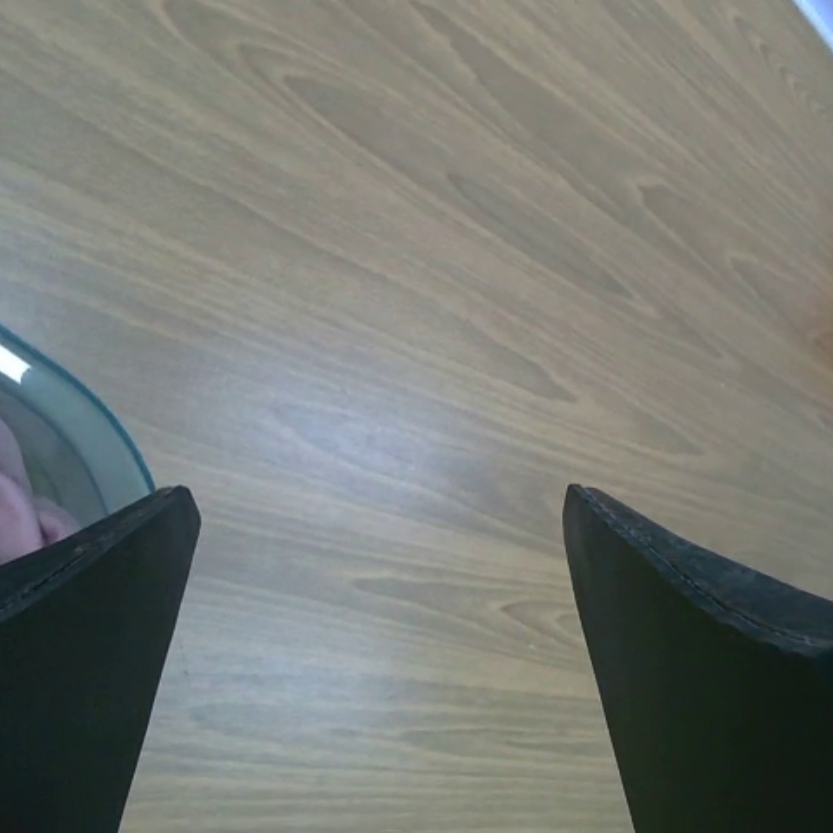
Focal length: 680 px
Question: From where this photo was taken, how far away is the pink fabric located at (13,521)?
a: 12 centimeters b: 38 centimeters c: 21 centimeters
Answer: c

Question: Compared with the jaws, is the pink fabric located at (13,521) on the left or the right?
a: left b: right
Answer: a

